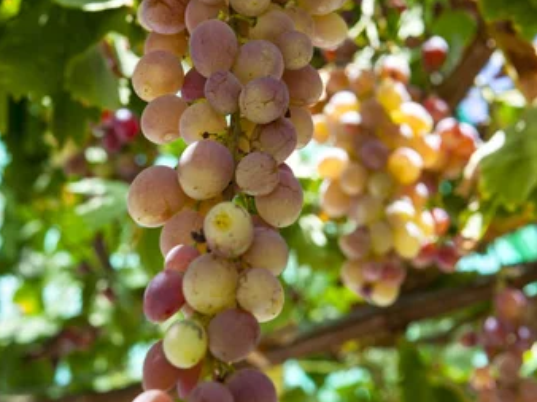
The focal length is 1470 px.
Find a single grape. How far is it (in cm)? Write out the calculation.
Location: (210, 285)
Edge pixels: (205, 313), (215, 256)
Size in pixels = √((215 - 205)² + (313 - 256)²) = 58 px
Actual size ≈ 1.7 cm
Depth = focal length × actual size / size in pixels = 1470 × 1.7 / 58 = 43.1 cm
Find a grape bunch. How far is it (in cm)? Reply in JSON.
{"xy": [226, 80], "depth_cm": 46.5}
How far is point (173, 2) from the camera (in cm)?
51.1
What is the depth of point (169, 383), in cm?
44.2
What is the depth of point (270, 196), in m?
0.46
